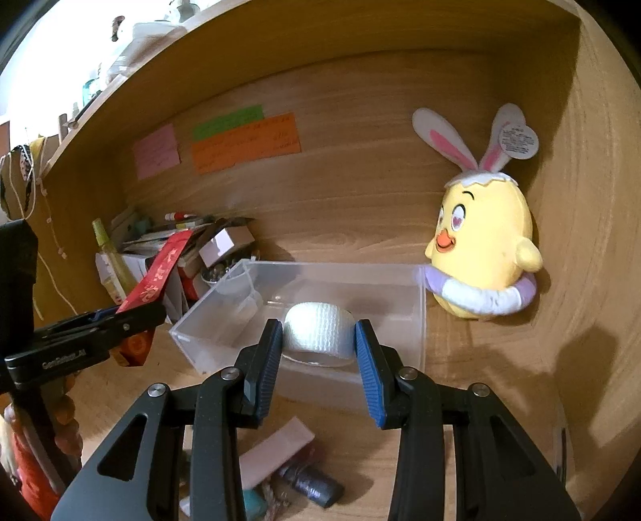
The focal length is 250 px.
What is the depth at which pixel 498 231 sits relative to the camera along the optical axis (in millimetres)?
197

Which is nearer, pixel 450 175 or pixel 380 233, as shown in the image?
pixel 450 175

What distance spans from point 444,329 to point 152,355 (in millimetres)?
430

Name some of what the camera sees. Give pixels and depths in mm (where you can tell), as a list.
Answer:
- white bandage roll (318, 329): 114 mm
- clear plastic box (224, 321)

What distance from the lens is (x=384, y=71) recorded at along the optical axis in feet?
0.838

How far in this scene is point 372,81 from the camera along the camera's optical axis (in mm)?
269

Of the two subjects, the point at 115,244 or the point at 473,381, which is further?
the point at 115,244

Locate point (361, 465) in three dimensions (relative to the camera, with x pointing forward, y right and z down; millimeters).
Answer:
(158, 38, 170)

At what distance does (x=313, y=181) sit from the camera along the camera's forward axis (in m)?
0.369

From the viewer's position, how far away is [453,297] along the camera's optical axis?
0.221 meters

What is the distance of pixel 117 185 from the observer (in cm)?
43.7

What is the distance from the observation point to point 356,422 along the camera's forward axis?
198mm

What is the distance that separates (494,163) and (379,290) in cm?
22.0

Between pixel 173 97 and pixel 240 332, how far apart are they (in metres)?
0.362

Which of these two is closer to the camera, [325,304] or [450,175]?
[325,304]

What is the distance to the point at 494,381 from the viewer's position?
7.45 inches

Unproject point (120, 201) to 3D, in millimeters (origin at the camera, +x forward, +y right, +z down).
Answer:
(453, -481, -159)

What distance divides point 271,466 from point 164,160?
524mm
